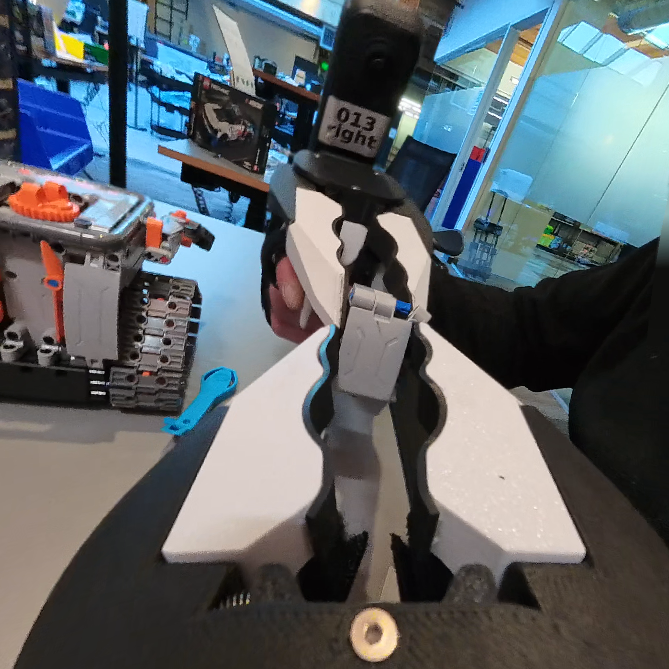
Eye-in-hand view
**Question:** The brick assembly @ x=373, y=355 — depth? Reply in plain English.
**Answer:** Estimated at 5.6 in.

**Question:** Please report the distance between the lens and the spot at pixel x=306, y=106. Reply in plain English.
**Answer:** About 103.9 in from the camera.

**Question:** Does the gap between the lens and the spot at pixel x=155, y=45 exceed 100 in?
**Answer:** Yep

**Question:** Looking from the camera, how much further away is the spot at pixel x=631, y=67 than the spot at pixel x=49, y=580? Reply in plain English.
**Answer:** 106.3 in more distance.

